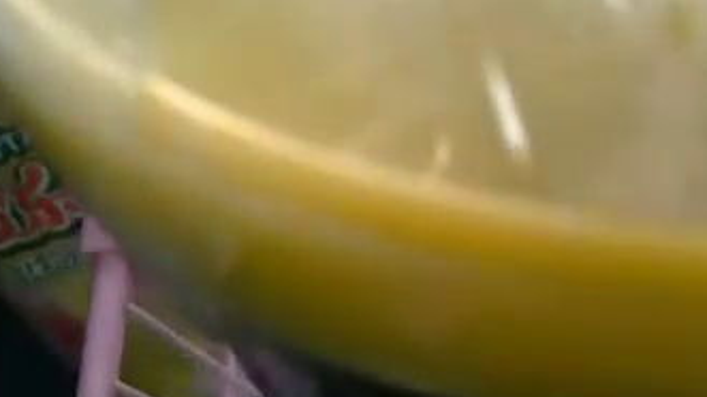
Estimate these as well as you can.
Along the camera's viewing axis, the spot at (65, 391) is 41.2 cm out.
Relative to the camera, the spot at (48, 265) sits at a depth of 31.9 cm.
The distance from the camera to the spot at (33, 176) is 30.2 cm.
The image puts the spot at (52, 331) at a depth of 34.3 cm.
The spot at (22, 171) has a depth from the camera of 30.1 cm.
